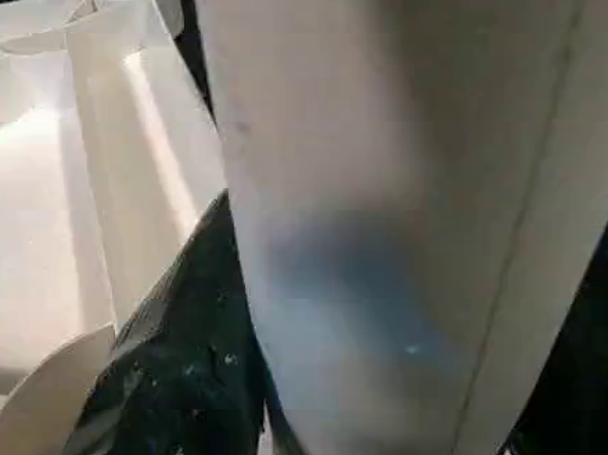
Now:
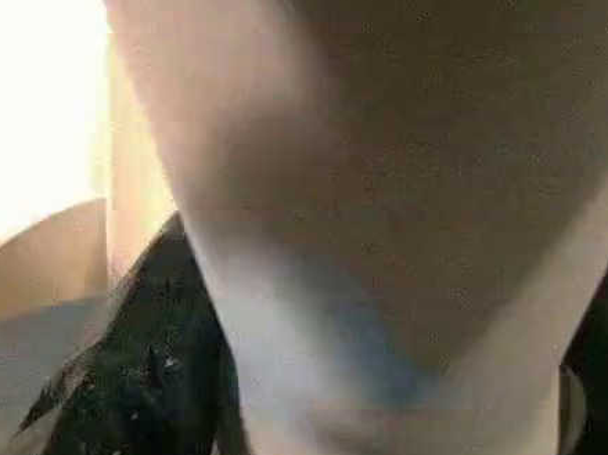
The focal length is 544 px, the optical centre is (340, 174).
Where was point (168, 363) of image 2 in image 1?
on the gripper
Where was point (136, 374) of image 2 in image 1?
on the gripper
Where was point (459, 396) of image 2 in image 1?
out of view
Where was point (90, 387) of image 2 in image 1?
on the gripper
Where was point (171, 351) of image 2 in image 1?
on the gripper
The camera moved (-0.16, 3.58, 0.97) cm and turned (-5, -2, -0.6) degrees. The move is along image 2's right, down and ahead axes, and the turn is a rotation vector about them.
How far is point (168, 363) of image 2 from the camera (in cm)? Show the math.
In image 1: it moves with the camera, so can't triangulate
Depth by eye ≈ 6.9 cm
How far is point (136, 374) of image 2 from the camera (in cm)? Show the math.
In image 1: it moves with the camera, so can't triangulate
Depth by eye ≈ 6.6 cm
